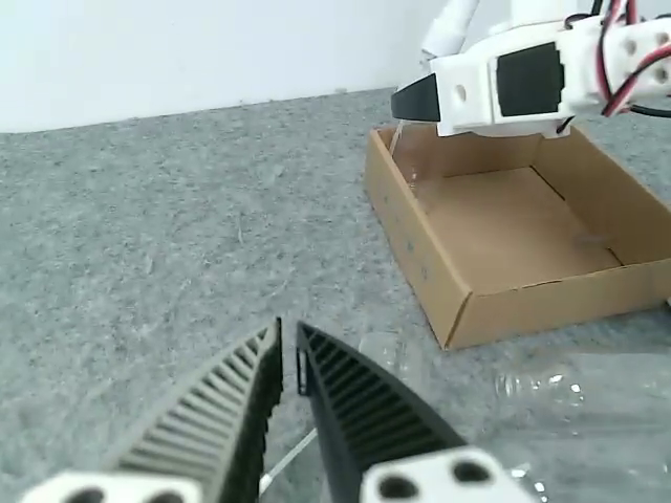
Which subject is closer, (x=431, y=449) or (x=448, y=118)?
(x=431, y=449)

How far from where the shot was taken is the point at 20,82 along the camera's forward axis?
0.463m

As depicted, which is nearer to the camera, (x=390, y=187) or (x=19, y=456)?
(x=19, y=456)

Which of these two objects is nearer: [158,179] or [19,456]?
[19,456]

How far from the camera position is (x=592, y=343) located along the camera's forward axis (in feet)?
1.025

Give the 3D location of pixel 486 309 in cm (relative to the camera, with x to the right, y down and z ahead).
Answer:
(9.2, 3.3, 28.6)

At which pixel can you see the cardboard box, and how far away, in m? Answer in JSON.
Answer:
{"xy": [493, 304], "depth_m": 0.283}

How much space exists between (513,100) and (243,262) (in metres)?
0.218

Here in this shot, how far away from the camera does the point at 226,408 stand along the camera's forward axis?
0.091 meters

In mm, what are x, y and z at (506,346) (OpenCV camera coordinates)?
(114, 60, 314)

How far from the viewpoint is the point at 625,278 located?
30.0 cm

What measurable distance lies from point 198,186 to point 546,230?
0.305 m

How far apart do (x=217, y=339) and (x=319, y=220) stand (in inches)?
5.29

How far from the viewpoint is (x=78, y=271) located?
1.150 ft

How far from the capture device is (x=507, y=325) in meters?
0.305

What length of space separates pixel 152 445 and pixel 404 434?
0.146 feet

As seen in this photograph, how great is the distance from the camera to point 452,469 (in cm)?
7.6

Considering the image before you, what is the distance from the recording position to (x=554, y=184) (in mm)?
444
